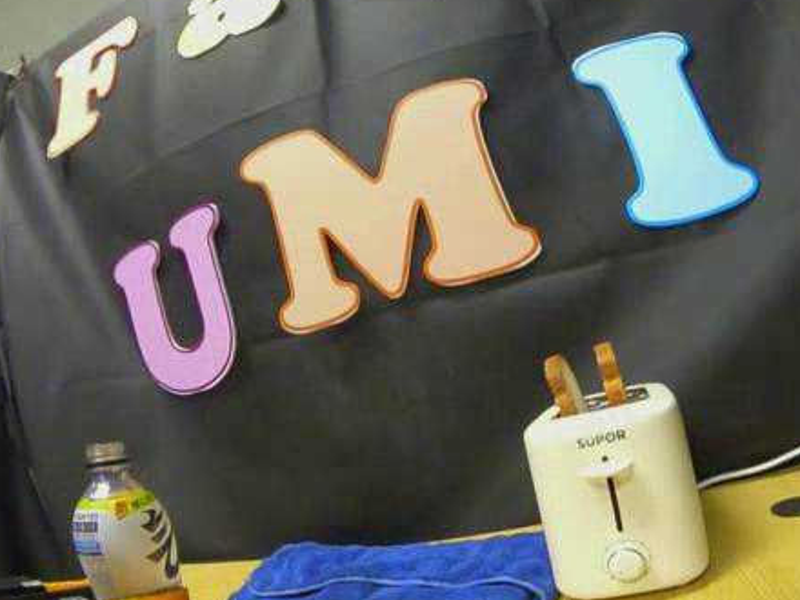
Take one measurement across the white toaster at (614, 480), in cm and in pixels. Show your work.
Actual size ≈ 12.1 cm
Edges: (537, 497), (692, 464)
Apparent size = √((692 − 537)² + (497 − 464)²) = 158 px
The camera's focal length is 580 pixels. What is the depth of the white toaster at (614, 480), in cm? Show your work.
Depth = focal length × actual size ÷ apparent size = 580 × 12.1 ÷ 158 = 44.4 cm
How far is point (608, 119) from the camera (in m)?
0.705
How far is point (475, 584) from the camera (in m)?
0.469
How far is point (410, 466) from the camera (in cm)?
79.3
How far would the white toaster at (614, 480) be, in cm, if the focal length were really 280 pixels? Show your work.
Depth = focal length × actual size ÷ apparent size = 280 × 12.1 ÷ 158 = 21.4 cm
